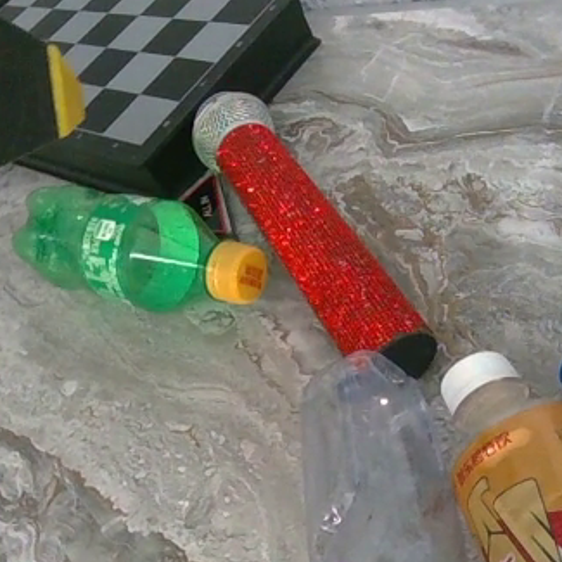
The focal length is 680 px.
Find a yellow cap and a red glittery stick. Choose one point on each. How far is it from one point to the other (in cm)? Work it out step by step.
Yellow cap: pixel (237, 267), depth ≈ 32.9 cm
Red glittery stick: pixel (350, 289), depth ≈ 30.5 cm
Gap in the image plane ≈ 5.5 cm
Depth gap = 32.9 - 30.5 = 2.4 cm
Straight-line distance = √(gap in the image plane² + depth gap²) = √(5.5² + 2.4²) = 6.0 cm
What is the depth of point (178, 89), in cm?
44.3
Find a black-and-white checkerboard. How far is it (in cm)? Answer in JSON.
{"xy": [142, 44], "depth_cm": 49.4}
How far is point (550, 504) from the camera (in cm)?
20.3
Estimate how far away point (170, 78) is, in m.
0.454
